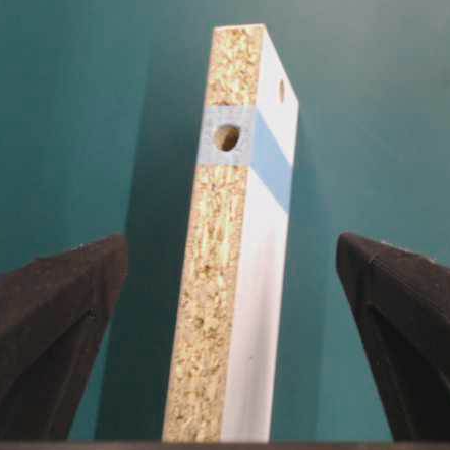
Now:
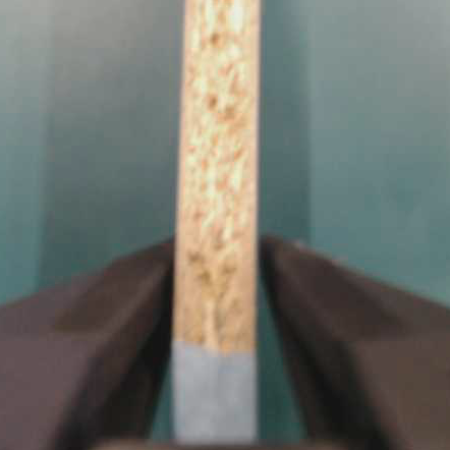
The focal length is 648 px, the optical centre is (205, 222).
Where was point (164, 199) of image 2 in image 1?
out of view
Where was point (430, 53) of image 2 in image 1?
out of view
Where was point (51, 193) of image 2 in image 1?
out of view
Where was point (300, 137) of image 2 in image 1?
out of view
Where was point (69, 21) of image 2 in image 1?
out of view
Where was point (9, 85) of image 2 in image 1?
out of view
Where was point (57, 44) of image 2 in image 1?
out of view
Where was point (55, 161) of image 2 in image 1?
out of view
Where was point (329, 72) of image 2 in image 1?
out of view
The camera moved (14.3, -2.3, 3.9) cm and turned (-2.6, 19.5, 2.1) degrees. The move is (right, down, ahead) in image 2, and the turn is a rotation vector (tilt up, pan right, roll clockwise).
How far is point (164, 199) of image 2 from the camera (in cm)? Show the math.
In image 1: out of view, so can't triangulate
Depth by eye ≈ 18.2 cm
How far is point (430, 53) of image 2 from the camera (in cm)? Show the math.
In image 1: out of view, so can't triangulate
Depth by eye ≈ 19.0 cm
